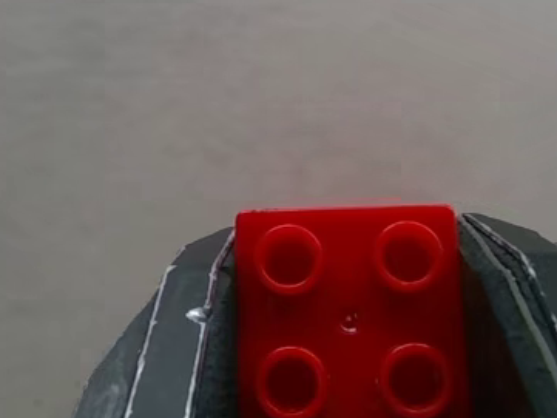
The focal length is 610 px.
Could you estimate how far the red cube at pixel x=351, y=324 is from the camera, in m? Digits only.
0.083

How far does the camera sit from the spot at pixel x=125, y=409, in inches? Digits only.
2.5

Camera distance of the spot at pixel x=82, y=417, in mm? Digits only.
63

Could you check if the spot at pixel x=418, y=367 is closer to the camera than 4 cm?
No.

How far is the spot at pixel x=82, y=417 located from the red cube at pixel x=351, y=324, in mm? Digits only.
36

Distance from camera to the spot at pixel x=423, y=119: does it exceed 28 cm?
No.

